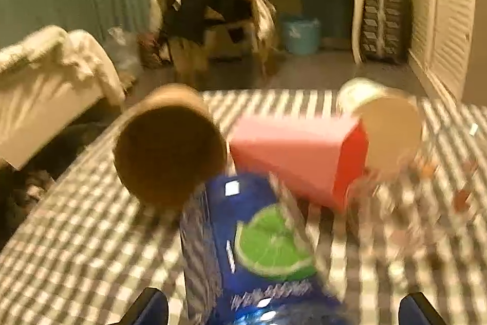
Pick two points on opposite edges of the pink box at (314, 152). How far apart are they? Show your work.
Physical size: about 10.7 cm
Opposite edges: (235, 124), (364, 170)
Size in pixels = sqrt((364 - 235)^2 + (170 - 124)^2) = 137 px
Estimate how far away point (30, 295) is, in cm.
17.7
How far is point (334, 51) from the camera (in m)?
2.368
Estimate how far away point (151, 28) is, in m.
2.572
